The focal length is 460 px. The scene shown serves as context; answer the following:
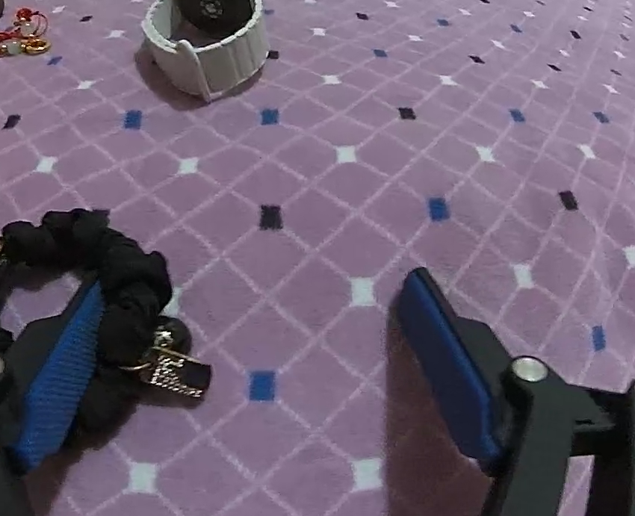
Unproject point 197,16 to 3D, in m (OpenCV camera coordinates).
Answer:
(-0.058, -0.118, 0.199)

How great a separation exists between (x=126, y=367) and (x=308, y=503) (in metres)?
0.053

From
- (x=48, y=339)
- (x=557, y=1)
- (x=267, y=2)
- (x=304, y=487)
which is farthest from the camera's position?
(x=557, y=1)

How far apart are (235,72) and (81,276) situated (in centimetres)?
9.9

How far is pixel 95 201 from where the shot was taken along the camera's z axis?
5.28 inches

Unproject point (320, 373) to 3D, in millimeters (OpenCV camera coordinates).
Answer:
(1, 30, 116)

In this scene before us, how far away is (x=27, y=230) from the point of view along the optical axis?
10.9cm

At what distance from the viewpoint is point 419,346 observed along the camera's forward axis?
0.110 meters

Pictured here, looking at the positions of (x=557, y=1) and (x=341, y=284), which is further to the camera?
(x=557, y=1)

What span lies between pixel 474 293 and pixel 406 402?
0.038 metres

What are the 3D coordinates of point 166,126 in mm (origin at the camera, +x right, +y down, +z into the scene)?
(-55, -48, 159)

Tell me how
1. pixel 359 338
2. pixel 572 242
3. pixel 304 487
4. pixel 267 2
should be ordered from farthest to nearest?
pixel 267 2, pixel 572 242, pixel 359 338, pixel 304 487

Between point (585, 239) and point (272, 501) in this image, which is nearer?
point (272, 501)

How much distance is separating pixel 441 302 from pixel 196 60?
0.120m

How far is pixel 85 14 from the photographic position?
215 mm

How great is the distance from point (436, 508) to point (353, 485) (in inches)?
0.85

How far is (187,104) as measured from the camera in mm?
168

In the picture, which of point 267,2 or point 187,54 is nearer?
point 187,54

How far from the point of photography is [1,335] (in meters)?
0.098

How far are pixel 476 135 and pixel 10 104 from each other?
0.193m

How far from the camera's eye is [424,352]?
0.106 meters

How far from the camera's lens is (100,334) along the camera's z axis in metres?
0.097

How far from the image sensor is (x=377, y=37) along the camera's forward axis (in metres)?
0.219
